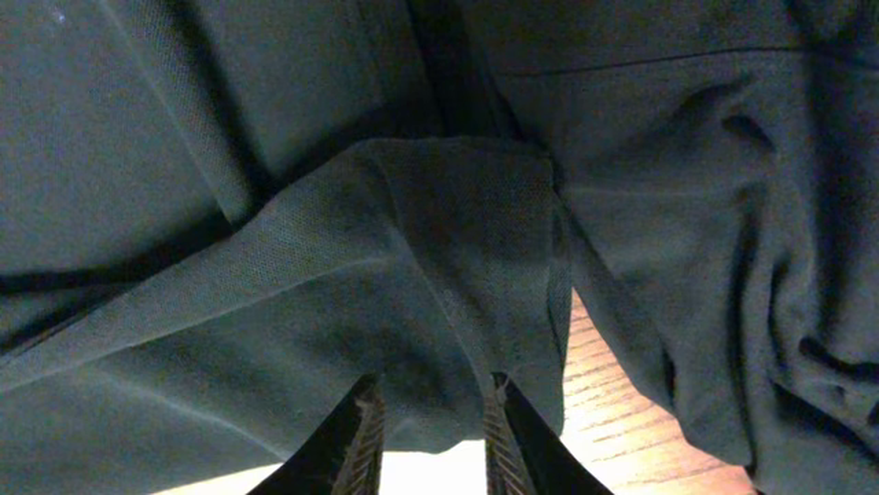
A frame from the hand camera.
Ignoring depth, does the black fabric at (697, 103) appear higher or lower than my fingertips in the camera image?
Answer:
higher
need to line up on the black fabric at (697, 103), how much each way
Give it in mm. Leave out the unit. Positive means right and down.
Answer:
69, -57
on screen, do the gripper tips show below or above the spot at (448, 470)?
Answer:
above
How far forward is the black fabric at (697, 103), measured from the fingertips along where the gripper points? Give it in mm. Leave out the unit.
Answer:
50
